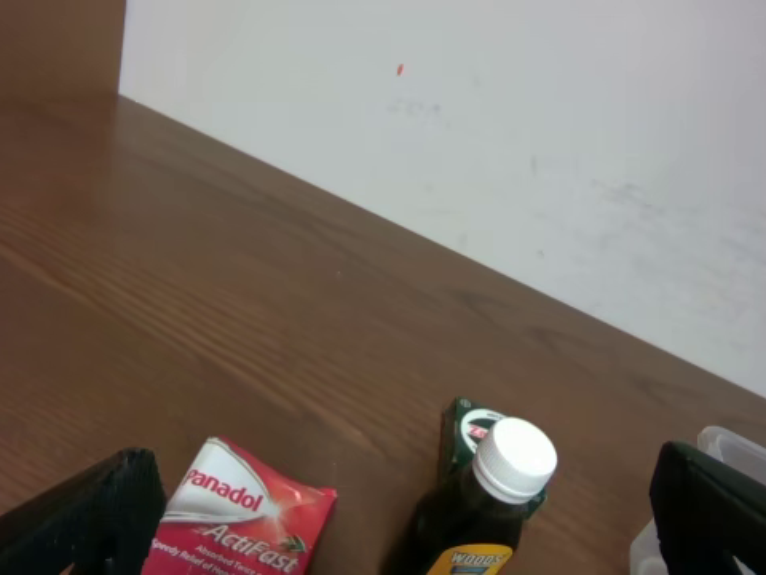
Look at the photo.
If this image were split down the middle into two tiles, which tile would lack the white cap at (516,456), right or left?
left
Sweeping your eyes across from the right edge, would the white cap at (516,456) be seen before or after the midpoint?
before
